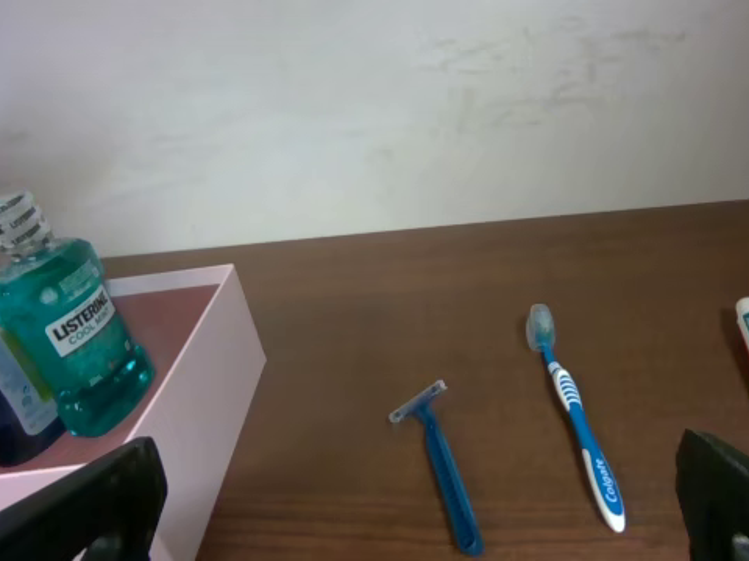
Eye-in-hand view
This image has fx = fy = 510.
(1) Could a small leftward step, from the camera's view, help line the gripper up with the bottle at (47, 301)?
Solution: yes
(2) In the camera's view, which way, right or left, should the bottle at (47, 301) be pushed to move it toward the gripper?
Solution: right
